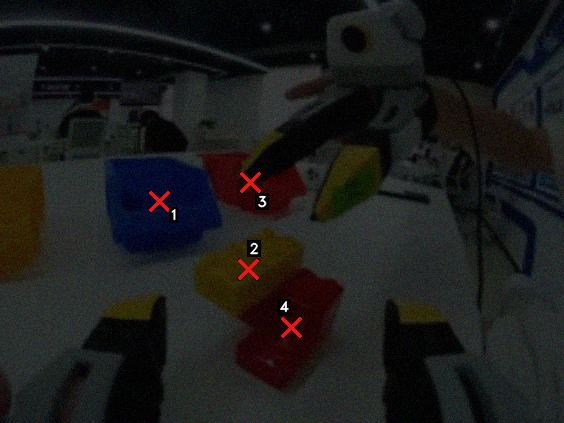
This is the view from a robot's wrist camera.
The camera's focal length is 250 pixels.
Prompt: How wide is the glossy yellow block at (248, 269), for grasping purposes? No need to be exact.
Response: 35 mm

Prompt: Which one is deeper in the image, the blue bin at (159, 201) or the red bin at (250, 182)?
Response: the blue bin

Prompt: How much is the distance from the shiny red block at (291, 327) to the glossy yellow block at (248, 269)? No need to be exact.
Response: 40 mm

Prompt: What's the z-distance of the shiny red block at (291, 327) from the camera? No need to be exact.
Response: 115 mm

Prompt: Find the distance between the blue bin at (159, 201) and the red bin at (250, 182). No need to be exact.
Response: 230 mm

